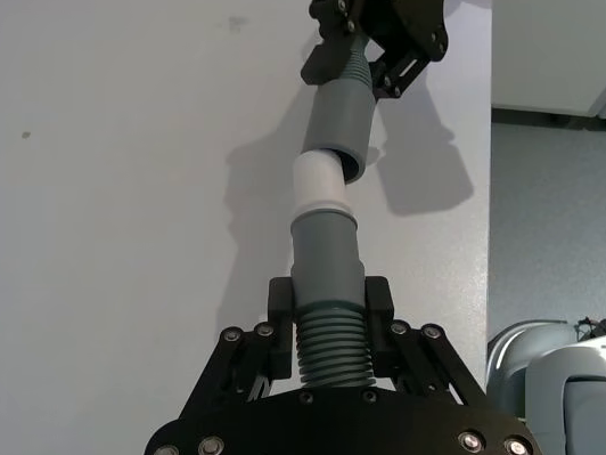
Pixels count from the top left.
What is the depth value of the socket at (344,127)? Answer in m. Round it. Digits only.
0.20

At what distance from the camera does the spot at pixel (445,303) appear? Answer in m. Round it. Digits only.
0.25

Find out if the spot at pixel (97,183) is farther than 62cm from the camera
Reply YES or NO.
NO

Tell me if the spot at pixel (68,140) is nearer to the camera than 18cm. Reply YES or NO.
NO

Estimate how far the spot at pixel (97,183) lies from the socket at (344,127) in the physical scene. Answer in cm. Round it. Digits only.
17

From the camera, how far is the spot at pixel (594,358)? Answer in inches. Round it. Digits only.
25

